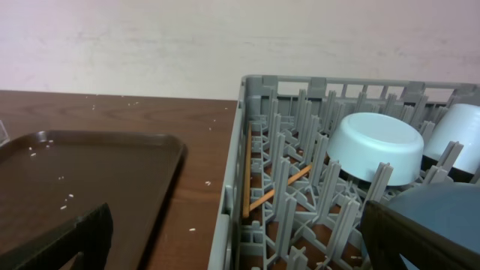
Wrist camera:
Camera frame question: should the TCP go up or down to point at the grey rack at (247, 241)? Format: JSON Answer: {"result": "down"}
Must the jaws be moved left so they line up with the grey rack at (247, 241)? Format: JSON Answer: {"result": false}
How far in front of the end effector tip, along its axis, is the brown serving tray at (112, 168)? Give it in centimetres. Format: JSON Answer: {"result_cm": 24.9}
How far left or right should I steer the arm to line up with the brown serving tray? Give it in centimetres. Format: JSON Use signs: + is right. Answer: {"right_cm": -19.7}
